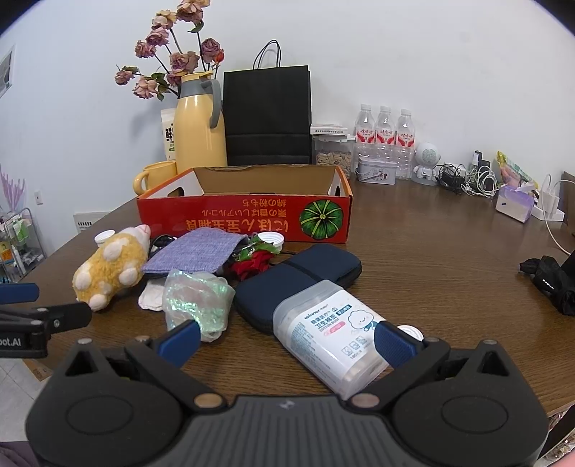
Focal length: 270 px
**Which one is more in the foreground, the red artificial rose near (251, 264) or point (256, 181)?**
red artificial rose near (251, 264)

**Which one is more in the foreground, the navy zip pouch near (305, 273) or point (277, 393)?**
point (277, 393)

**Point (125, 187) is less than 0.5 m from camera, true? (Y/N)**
N

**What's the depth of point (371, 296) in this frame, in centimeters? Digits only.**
27.0

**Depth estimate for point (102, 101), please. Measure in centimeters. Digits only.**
76.2

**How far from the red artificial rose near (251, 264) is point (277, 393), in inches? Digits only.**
5.4

